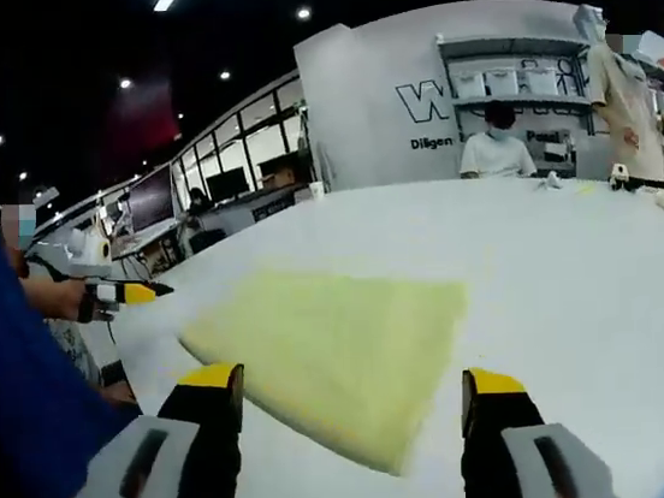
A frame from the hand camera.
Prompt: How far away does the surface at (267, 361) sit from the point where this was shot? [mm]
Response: 243

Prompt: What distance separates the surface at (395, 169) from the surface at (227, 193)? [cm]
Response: 211.7

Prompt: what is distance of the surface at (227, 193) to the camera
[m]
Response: 3.092

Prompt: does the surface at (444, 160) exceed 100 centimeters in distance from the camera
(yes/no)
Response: yes

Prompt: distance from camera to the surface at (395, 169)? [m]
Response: 2.744

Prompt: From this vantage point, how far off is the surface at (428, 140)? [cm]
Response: 243.3

